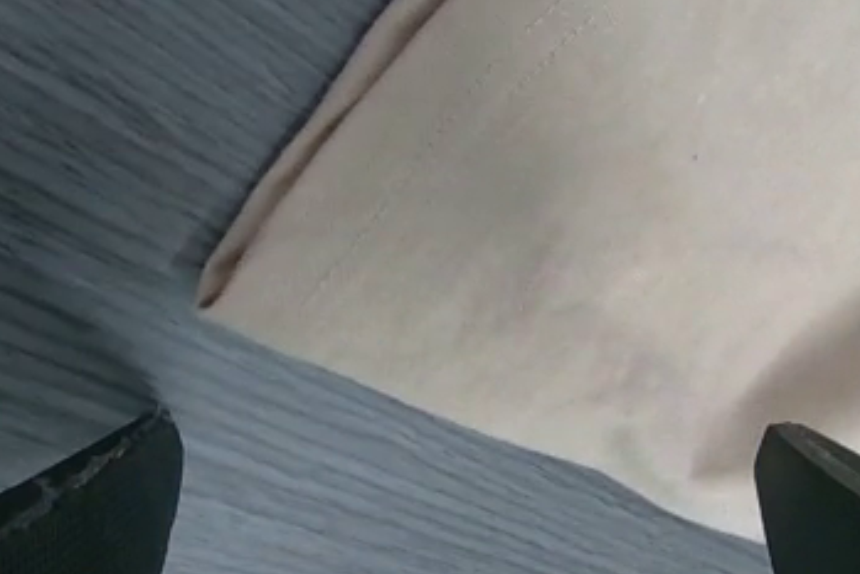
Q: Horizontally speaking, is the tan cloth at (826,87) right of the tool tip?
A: Yes.
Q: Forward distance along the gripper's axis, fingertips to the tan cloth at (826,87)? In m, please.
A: Approximately 0.074 m.
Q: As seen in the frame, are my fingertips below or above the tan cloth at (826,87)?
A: Below.
